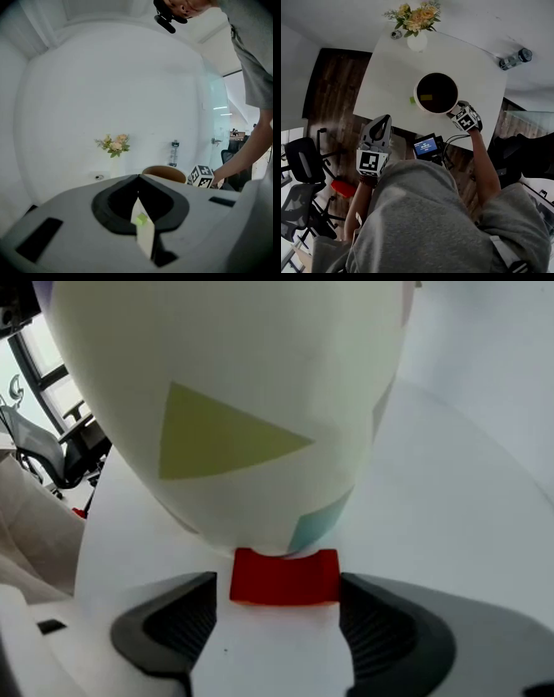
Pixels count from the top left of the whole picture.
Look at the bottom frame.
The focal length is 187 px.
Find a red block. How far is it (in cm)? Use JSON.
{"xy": [284, 578], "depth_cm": 10.7}
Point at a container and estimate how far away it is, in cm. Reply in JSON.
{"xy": [237, 353], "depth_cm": 3.5}
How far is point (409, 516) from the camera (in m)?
0.154
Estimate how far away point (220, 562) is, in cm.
13.7
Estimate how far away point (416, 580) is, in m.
0.119
